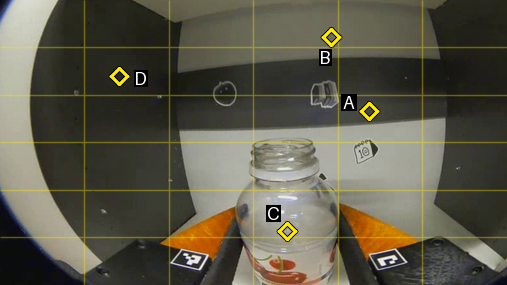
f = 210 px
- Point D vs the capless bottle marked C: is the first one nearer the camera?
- nope
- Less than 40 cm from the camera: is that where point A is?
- yep
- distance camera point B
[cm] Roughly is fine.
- roughly 26 cm
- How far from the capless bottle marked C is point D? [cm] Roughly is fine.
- roughly 27 cm
